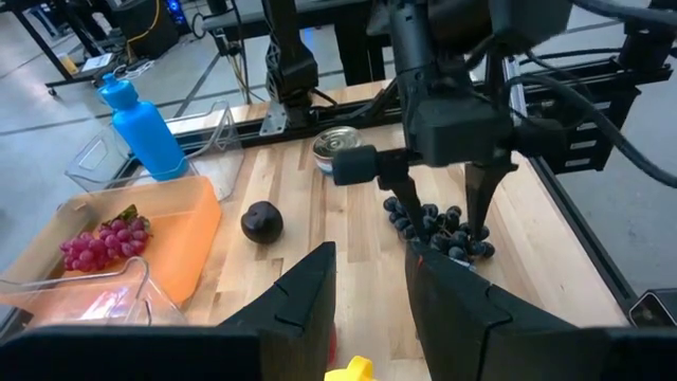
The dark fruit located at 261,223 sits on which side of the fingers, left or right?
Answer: Left
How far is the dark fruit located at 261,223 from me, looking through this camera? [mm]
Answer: 463 mm
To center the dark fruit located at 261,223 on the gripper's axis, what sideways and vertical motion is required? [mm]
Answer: 119 mm to the left, then 141 mm down
